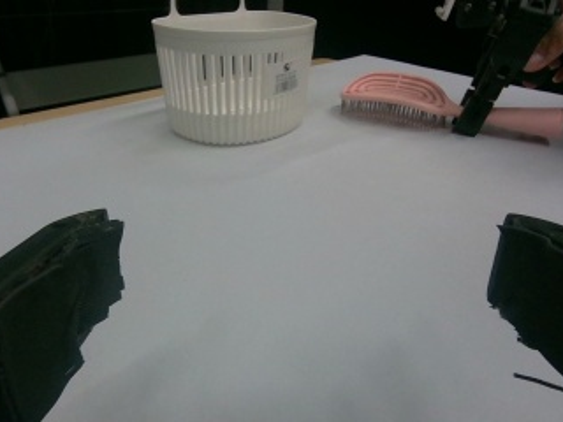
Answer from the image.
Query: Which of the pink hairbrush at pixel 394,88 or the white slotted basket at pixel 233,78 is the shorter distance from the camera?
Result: the white slotted basket
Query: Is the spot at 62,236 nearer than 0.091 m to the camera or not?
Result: yes
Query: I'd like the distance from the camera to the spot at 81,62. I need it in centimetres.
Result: about 164.9 cm
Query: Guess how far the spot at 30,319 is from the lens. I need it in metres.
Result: about 0.059 m
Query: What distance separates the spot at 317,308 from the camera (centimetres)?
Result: about 19.9 cm
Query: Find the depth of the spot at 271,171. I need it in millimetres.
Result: about 324 mm
